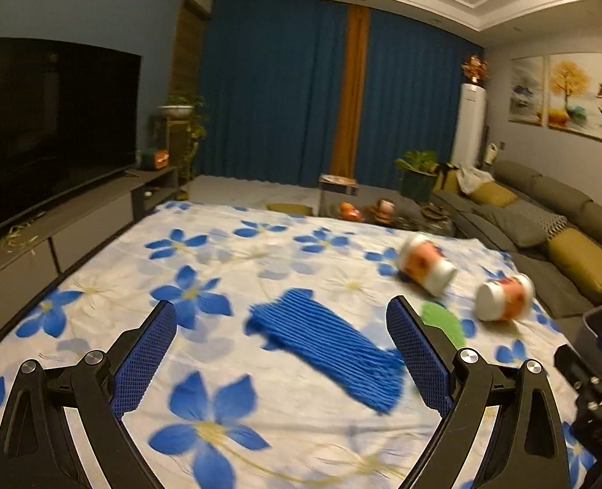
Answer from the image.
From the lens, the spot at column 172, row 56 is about 1877 mm away.
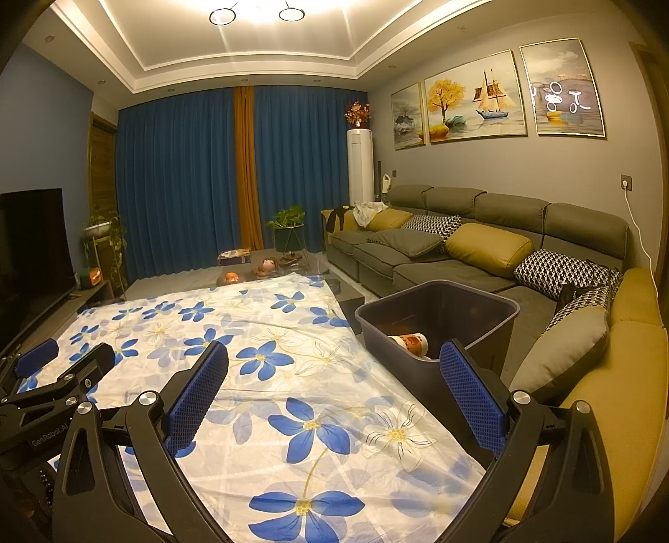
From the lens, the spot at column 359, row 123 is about 3084 mm away.
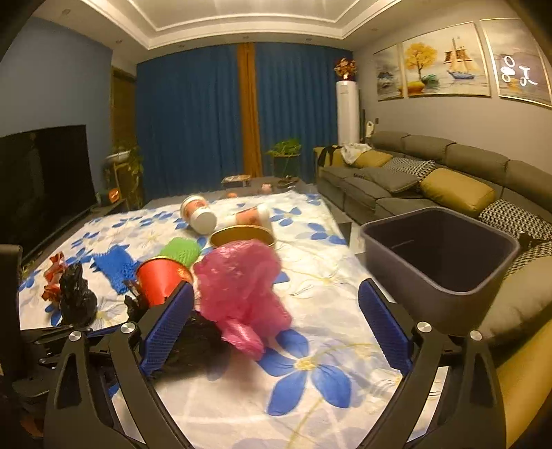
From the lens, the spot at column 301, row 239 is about 392 mm away.
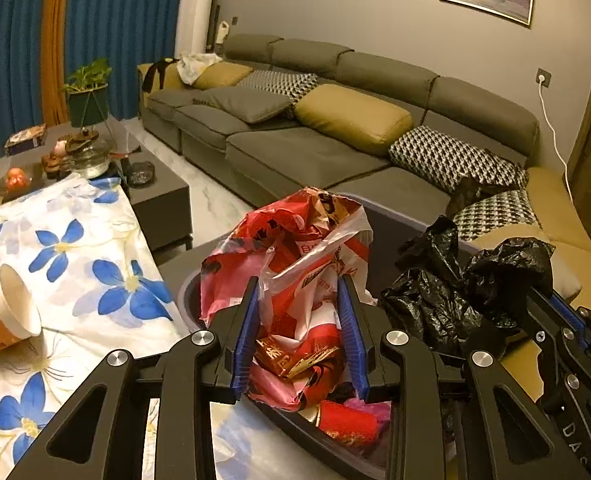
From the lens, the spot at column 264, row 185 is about 1250 mm away.
